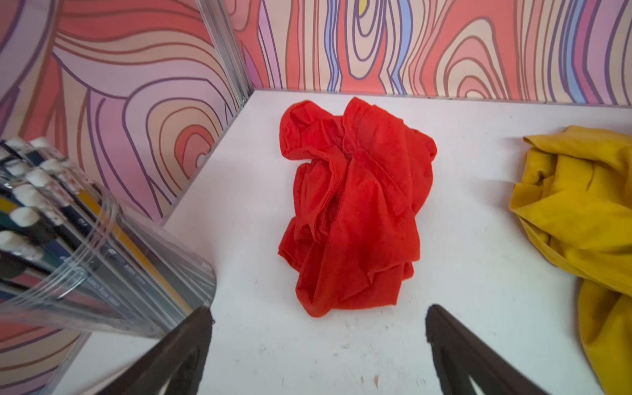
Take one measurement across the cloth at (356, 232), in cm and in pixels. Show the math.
Physical size ≈ 21.3 cm
Edge pixels: (356, 308), (358, 99)
Size in pixels = √((358 - 356)² + (308 - 99)²) = 209 px
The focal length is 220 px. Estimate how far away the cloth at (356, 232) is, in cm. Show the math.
Depth = focal length × physical size / size in pixels = 220 × 21.3 / 209 = 22.4 cm
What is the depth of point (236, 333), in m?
0.227
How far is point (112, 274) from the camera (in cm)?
14.9
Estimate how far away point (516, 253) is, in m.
0.240
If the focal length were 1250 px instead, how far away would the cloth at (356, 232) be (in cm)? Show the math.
Depth = focal length × physical size / size in pixels = 1250 × 21.3 / 209 = 127.4 cm
